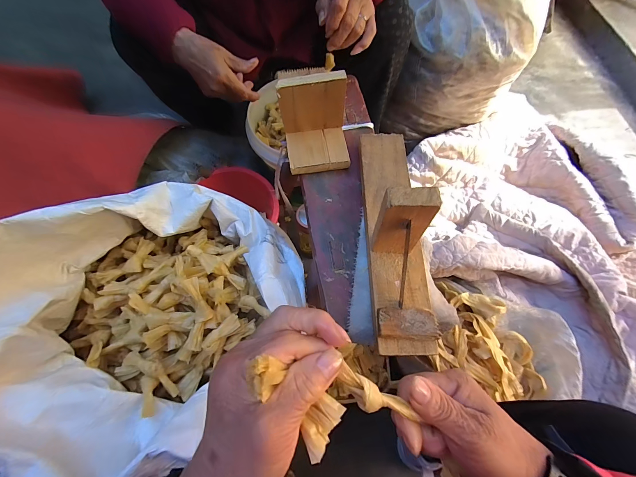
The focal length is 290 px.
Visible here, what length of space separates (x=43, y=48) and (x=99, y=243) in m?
1.44

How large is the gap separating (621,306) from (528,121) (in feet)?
1.80

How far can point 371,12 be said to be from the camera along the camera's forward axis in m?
0.42

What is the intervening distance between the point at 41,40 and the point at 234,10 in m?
1.26

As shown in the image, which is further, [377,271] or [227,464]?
[377,271]

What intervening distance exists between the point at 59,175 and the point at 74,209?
44.9cm

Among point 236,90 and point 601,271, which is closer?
point 236,90

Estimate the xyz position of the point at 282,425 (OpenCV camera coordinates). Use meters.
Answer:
(-0.019, 0.101, 0.154)

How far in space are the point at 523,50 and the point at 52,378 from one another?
93.2 centimetres

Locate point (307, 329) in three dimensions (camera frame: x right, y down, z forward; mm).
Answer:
(-7, 60, 189)

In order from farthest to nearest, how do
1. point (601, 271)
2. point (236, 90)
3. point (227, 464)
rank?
point (601, 271) → point (236, 90) → point (227, 464)

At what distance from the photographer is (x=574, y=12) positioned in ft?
4.24

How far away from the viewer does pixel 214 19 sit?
1.901ft

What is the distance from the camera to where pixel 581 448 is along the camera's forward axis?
26.3cm

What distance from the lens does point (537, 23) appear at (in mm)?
651

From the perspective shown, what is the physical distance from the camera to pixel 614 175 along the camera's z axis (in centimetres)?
72.2

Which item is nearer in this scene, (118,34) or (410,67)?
(118,34)

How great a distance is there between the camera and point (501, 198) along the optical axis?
0.77 m

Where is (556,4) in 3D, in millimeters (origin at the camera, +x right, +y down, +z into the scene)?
(1109, -1088, 1322)

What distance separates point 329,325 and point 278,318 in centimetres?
3.6

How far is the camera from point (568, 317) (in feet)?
2.15

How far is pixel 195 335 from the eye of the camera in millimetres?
317

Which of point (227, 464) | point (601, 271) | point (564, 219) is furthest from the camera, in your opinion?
point (564, 219)
